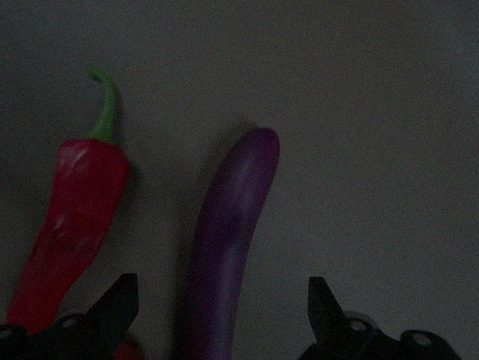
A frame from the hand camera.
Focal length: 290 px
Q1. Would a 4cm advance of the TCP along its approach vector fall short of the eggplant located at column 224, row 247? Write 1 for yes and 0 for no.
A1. 0

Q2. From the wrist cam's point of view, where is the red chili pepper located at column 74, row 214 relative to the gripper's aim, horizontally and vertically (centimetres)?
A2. Jog 8.5cm to the left and 4.5cm up.

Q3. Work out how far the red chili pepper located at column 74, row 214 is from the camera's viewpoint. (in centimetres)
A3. 16.3cm.

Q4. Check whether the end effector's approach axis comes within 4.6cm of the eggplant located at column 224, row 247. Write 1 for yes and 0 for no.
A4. 1

